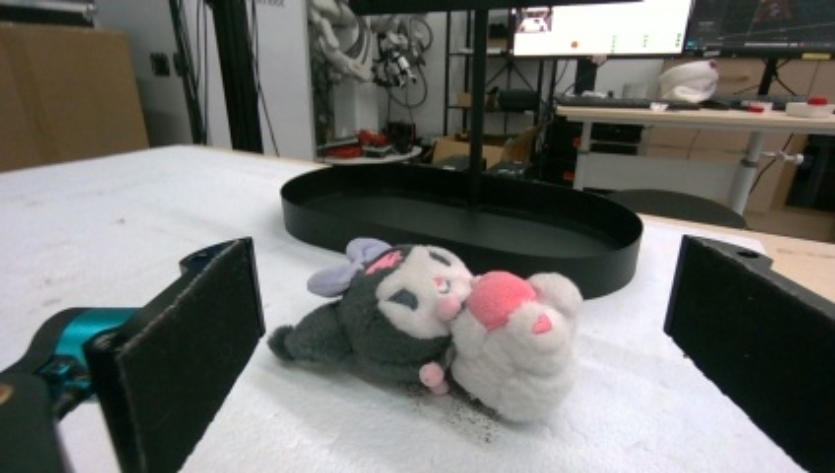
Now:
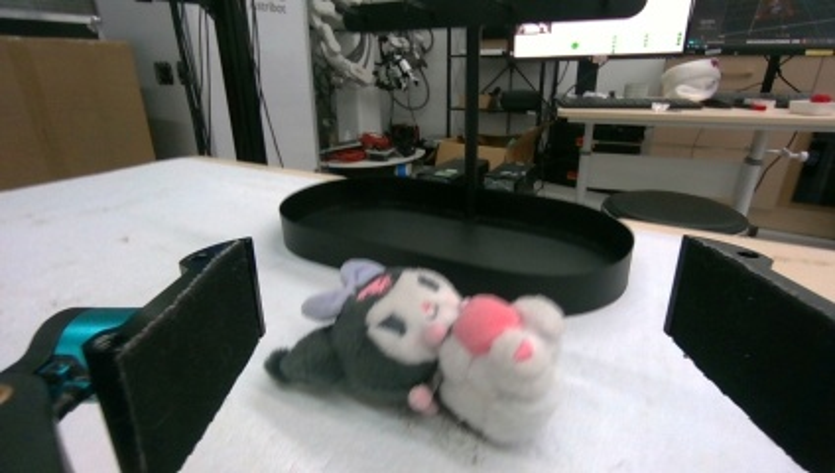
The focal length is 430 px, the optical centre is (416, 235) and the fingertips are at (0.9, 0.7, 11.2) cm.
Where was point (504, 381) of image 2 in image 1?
[521, 355]
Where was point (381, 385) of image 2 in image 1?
[390, 361]
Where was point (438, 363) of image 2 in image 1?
[451, 338]
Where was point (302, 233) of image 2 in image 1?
[304, 216]
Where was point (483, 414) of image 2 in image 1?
[498, 391]
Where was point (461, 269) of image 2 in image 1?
[468, 251]
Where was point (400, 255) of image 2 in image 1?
[405, 237]
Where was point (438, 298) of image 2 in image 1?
[450, 273]
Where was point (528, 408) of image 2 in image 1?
[546, 384]
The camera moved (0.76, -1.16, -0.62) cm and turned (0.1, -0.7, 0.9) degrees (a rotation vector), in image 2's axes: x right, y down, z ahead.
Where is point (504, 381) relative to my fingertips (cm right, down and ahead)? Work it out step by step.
Match in image 1: (521, 355)
Lens distortion: small
Without the rotation = (521, 355) rotated by (-0.1, 0.7, -0.9) degrees = (529, 354)
Disparity in y = 354 - 381 = -27 px
Pixels from centre = 354 - 235 = 119 px
Depth = (focal length × move down - pixels from centre × move ahead) / disparity = (430 × (-1.16) - 119 × (-0.62)) / (-27) = (-498.8 - (-73.78)) / (-27) = -425.02 / (-27) = 15.7 cm
Right of the camera = (x - centre x) × depth / focal length = (504 - 416) × 15.7 / 430 = 3.2 cm
Down from the camera = (y - centre y) × depth / focal length = (381 - 235) × 15.7 / 430 = 5.3 cm
From the fingertips = (right, down, depth) - fingertips = (3.2, 5.3, 15.7) - (0.9, 0.7, 11.2) = (2.3, 4.6, 4.5) cm
Would the fingertips close on that exact spot? no
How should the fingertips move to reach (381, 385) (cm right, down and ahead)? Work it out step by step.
Match in image 1: (390, 361)
Lens distortion: small
Without the rotation = (390, 361) rotated by (-0.1, 0.7, -0.9) degrees = (397, 362)
Disparity in y = 362 - 385 = -23 px
Pixels from centre = 362 - 235 = 127 px
Depth = (focal length × move down - pixels from centre × move ahead) / disparity = (430 × (-1.16) - 127 × (-0.62)) / (-23) = (-498.8 - (-78.74)) / (-23) = -420.06 / (-23) = 18.3 cm
Right of the camera = (x - centre x) × depth / focal length = (381 - 416) × 18.3 / 430 = -1.5 cm
Down from the camera = (y - centre y) × depth / focal length = (385 - 235) × 18.3 / 430 = 6.4 cm
From the fingertips = (right, down, depth) - fingertips = (-1.5, 6.4, 18.3) - (0.9, 0.7, 11.2) = (-2.4, 5.7, 7.1) cm
Would the fingertips close on that exact spot? no
